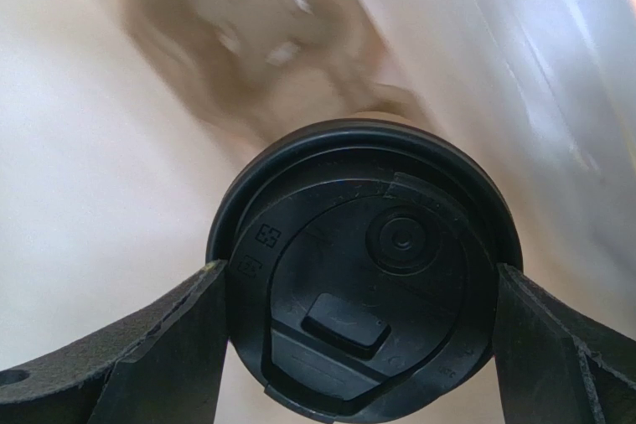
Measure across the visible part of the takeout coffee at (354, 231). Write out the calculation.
Real size: about 8.1 cm
Edge pixels: (327, 123), (402, 416)
Size in pixels = sqrt((402 - 327)^2 + (416 - 123)^2) = 302 px
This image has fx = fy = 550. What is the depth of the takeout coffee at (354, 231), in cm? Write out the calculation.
Depth = focal length * real size / size in pixels = 550 * 8.1 / 302 = 14.8 cm
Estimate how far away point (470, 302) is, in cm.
13.9
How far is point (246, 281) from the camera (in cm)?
13.8
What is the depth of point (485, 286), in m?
0.137
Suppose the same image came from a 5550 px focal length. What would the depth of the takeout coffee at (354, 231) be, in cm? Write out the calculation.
Depth = focal length * real size / size in pixels = 5550 * 8.1 / 302 = 148.9 cm
